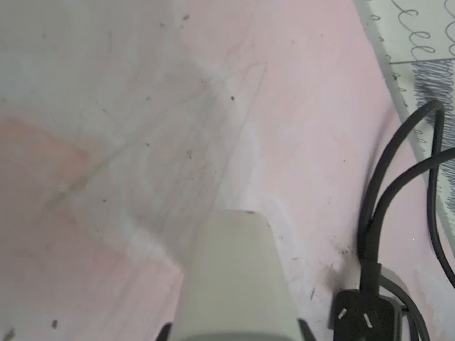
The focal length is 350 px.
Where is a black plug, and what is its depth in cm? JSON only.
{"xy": [365, 314], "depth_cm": 19.1}
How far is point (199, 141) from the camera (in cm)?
13.0
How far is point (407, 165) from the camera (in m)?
0.269
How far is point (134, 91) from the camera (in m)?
0.110
